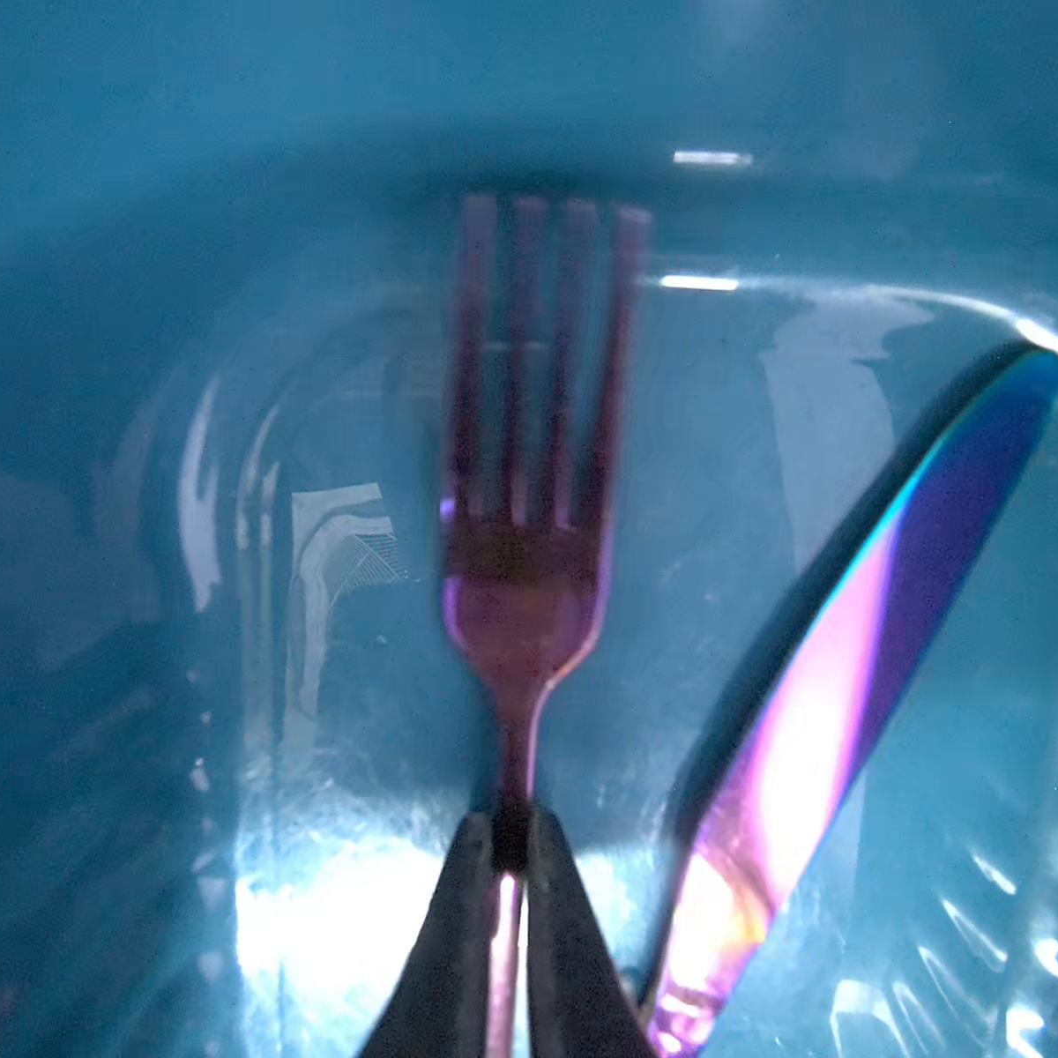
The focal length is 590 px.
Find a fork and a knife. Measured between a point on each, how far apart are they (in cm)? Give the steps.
Fork: at (528, 548), depth: about 8.2 cm
Knife: at (875, 592), depth: about 8.6 cm
Offset across the image: about 5.1 cm
Depth offset = 8.6 - 8.2 = 0.4 cm
Distance = sqrt(offset across the image^2 + depth offset^2) = sqrt(5.1^2 + 0.4^2) = 5.1 cm
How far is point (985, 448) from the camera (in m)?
0.082
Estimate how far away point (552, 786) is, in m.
0.091
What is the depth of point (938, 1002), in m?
0.098
